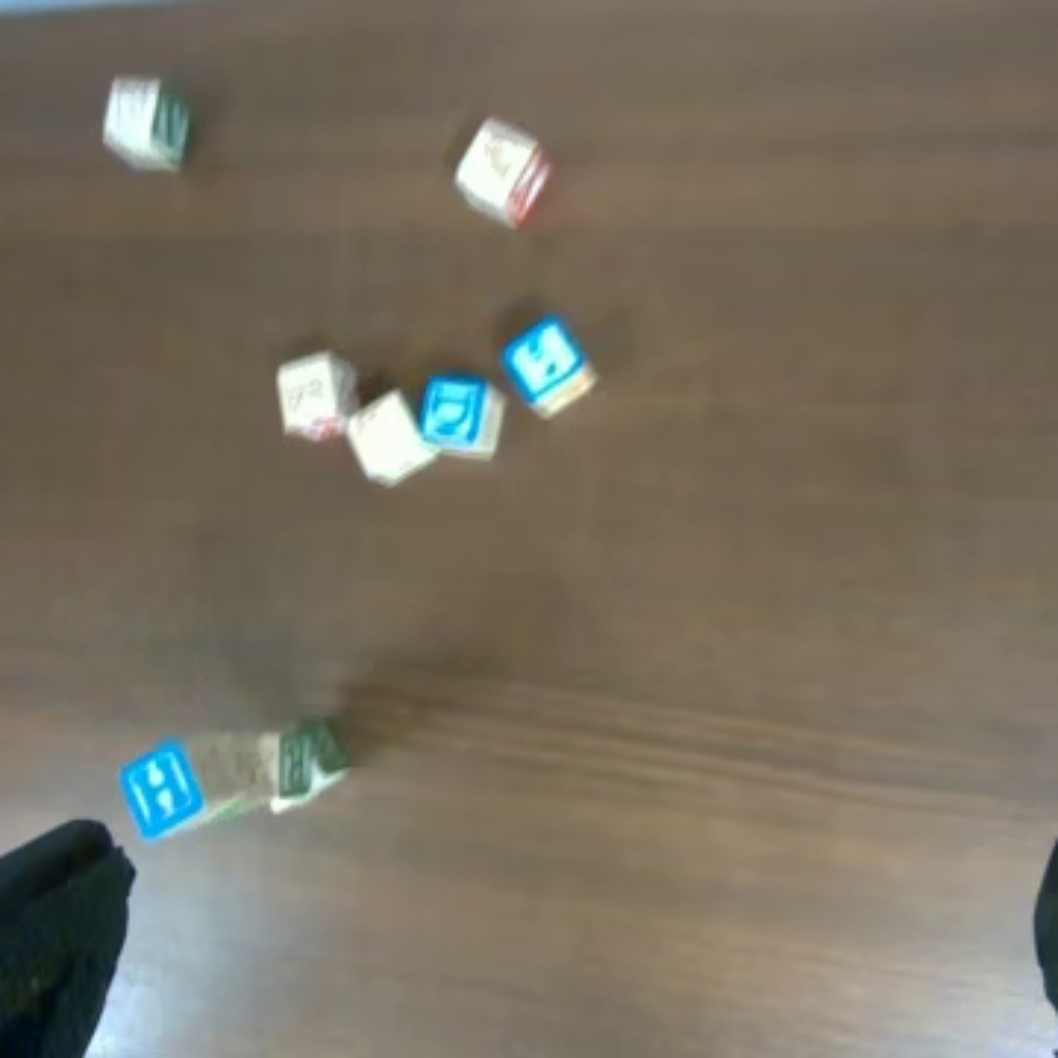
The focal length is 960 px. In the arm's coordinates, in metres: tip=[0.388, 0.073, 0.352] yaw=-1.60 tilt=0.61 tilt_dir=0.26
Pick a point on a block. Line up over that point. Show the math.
Block: at (504, 171)
Going straight down, the gripper lands at: (732, 714)
Offset right in the image: about -0.104 m
Offset up in the image: about 0.262 m
Image right, in the arm's axes = (cos(yaw), sin(yaw)) = (cos(-1.60), sin(-1.60)) = (-0.029, -1.000)
Image up, in the arm's axes = (-sin(yaw), cos(yaw)) = (1.000, -0.029)
Move = offset right * image right + offset up * image up = -0.104 * (-0.029, -1.000) + 0.262 * (1.000, -0.029) = (0.265, 0.096) m
Goal = tip + move = (0.388, 0.073) + (0.265, 0.096) = (0.653, 0.169) m
Distance to move = sqrt(0.265^2 + 0.096^2) = 0.282 m
Already lined up (within 0.02 m)? 0.282 >= 0.02, so no
